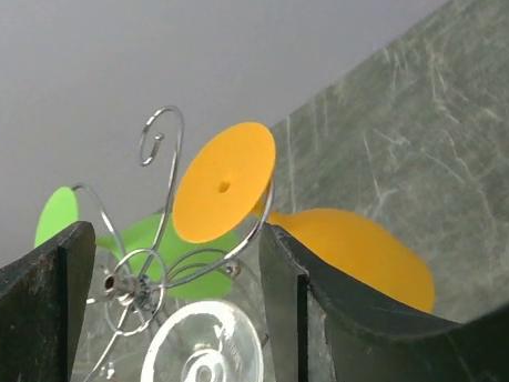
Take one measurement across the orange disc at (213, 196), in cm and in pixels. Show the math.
Real span ≈ 7.3 cm
Opposite edges: (183, 238), (265, 128)
Span in pixels = √((265 − 183)² + (238 − 128)²) = 137 px
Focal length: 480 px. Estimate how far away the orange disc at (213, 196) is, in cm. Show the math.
Depth = focal length × real span / span in pixels = 480 × 7.3 / 137 = 25.6 cm
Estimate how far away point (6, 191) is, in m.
0.770
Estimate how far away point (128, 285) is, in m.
0.302
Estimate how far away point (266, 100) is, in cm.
69.6
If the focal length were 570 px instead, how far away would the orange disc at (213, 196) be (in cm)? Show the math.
Depth = focal length × real span / span in pixels = 570 × 7.3 / 137 = 30.4 cm
